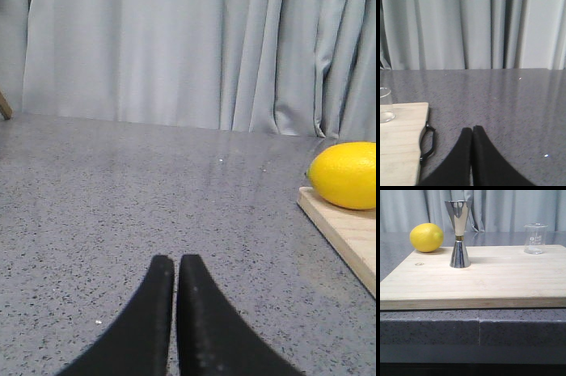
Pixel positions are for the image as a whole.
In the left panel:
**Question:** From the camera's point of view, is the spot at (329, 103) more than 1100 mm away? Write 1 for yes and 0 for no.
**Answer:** 0

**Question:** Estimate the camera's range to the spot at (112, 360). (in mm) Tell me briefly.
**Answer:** The spot at (112, 360) is at a depth of 67 mm.

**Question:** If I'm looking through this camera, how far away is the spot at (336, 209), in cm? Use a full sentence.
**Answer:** In camera coordinates, the spot at (336, 209) has a depth of 40 cm.

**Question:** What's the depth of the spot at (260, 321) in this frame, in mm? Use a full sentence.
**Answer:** The distance between the lens and the spot at (260, 321) is 262 mm.

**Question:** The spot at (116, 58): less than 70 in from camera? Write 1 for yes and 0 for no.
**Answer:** 1

